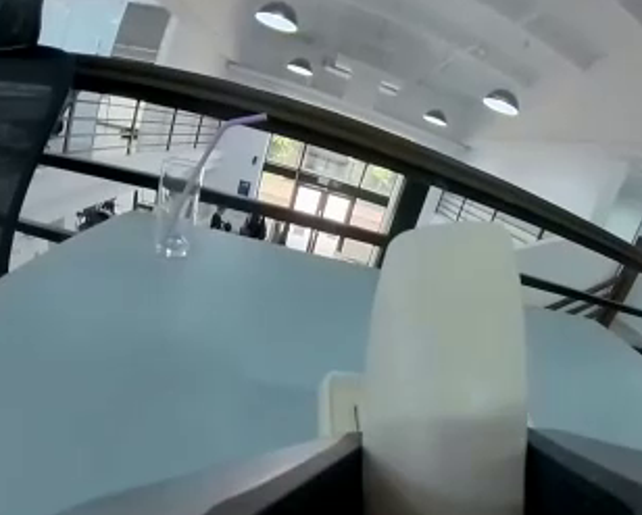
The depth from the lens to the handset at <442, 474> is 2.7 in.
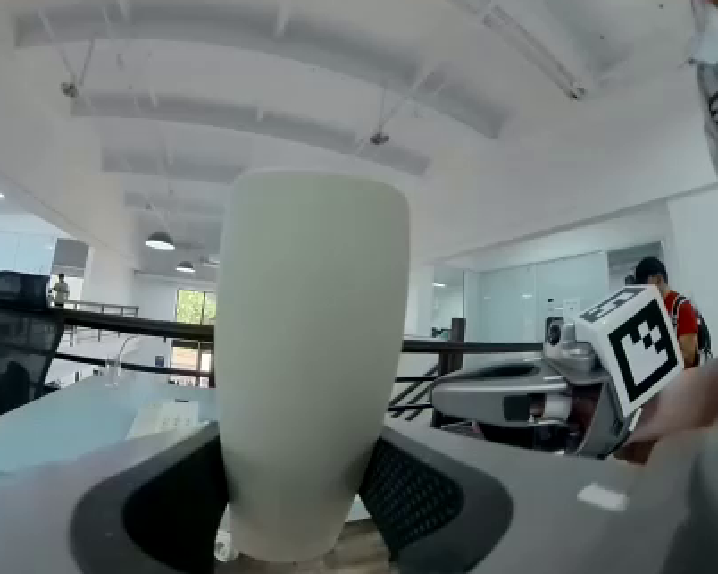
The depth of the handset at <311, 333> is 3.3 in.
